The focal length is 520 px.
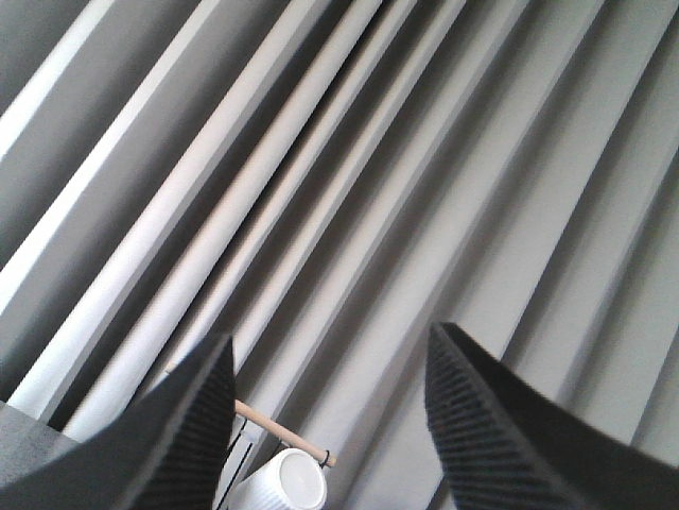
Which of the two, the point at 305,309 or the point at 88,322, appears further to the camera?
the point at 305,309

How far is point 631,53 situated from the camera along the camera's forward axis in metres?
0.993

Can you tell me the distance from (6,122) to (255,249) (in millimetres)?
392

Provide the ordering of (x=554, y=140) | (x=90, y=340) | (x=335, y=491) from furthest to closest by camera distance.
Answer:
(x=554, y=140)
(x=335, y=491)
(x=90, y=340)

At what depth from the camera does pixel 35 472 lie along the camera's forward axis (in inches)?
2.70

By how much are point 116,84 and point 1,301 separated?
14.68 inches

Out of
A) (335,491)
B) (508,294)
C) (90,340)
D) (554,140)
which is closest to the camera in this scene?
(90,340)

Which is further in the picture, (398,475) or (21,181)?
(398,475)

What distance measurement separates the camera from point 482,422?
87 mm

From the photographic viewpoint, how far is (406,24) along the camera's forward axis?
3.130ft

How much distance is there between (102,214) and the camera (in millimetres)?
778

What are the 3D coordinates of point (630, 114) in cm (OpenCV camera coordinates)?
(55.5, -22.4, 100.1)

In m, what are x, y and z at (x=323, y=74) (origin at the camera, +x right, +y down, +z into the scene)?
(-0.028, -0.264, 0.878)

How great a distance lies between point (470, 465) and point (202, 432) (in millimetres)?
48

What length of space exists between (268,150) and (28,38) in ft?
1.441

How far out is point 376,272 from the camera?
896 mm

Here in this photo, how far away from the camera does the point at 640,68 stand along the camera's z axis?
3.221ft

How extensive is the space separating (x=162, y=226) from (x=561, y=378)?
692 millimetres

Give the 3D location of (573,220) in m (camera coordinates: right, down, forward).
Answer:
(0.427, -0.021, 0.958)

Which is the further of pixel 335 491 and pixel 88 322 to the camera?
pixel 335 491

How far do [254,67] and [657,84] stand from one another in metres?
0.769

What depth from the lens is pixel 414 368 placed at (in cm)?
87.9

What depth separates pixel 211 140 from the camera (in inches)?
32.05
